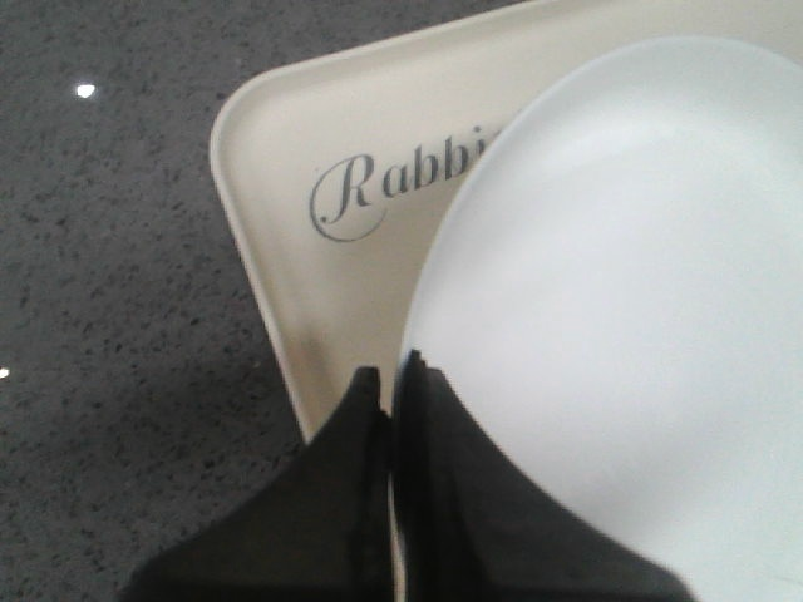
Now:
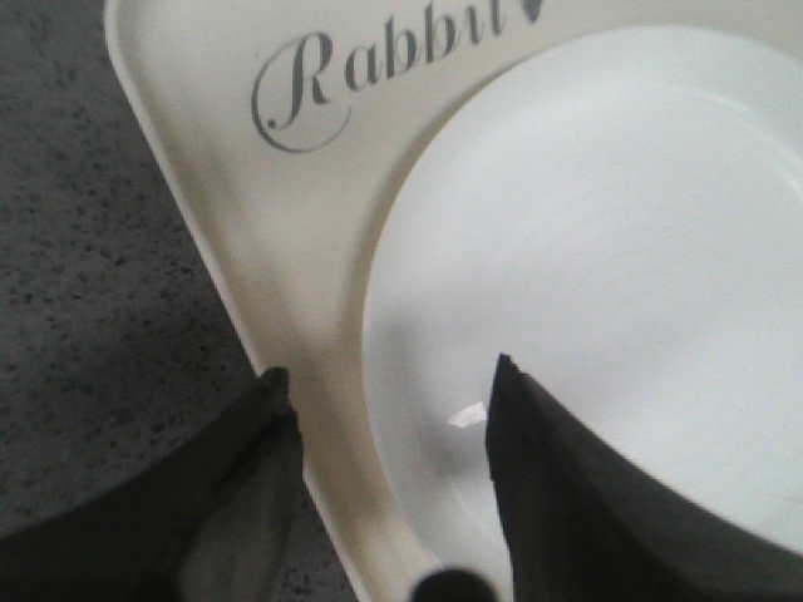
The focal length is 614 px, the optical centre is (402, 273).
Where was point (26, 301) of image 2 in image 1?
[116, 351]
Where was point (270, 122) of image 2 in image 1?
[322, 218]
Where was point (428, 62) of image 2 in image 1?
[447, 178]
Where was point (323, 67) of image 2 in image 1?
[366, 179]
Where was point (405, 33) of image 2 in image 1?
[430, 156]
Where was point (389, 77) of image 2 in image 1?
[416, 188]
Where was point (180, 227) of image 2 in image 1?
[245, 296]
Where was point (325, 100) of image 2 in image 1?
[366, 204]
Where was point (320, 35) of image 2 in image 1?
[365, 156]
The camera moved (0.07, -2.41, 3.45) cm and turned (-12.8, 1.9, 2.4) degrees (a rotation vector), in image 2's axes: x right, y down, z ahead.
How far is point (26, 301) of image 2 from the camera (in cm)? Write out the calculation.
Match in image 1: (116, 351)
Lens distortion: small
With the camera's turn undone = (116, 351) rotated by (12.8, -1.9, -2.4) degrees = (93, 226)
Parallax in y = 226 − 301 = -75 px
Pixels from centre = 226 − 273 = -47 px
Depth = (focal length × move down − pixels from centre × move ahead) / parallax = (614 × (-2.41) − (-47) × 3.45) / (-75) = (-1479.74 − (-162.15)) / (-75) = -1317.59 / (-75) = 17.6 cm
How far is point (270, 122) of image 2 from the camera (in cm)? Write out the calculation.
Match in image 1: (322, 218)
Lens distortion: small
With the camera's turn undone = (322, 218) rotated by (12.8, -1.9, -2.4) degrees = (292, 78)
Parallax in y = 78 − 122 = -44 px
Pixels from centre = 78 − 273 = -195 px
Depth = (focal length × move down − pixels from centre × move ahead) / parallax = (614 × (-2.41) − (-195) × 3.45) / (-44) = (-1479.74 − (-672.75)) / (-44) = -806.99 / (-44) = 18.3 cm
